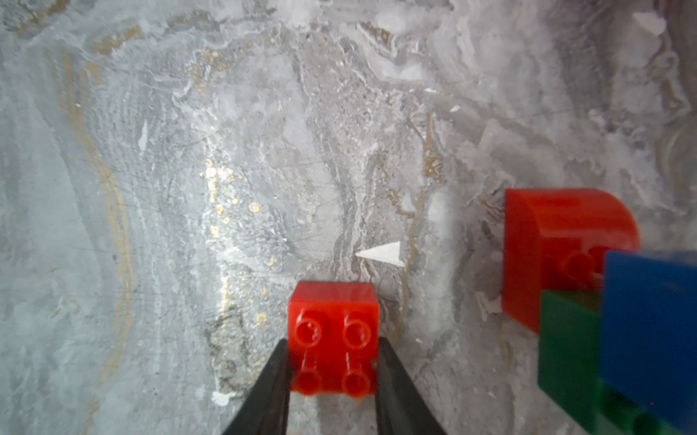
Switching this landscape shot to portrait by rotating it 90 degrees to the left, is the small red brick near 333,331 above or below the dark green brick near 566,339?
below

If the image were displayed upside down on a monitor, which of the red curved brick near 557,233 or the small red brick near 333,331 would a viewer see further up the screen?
the small red brick

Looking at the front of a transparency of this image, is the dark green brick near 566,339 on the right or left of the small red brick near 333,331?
right

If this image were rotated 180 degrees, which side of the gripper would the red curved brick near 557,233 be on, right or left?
left

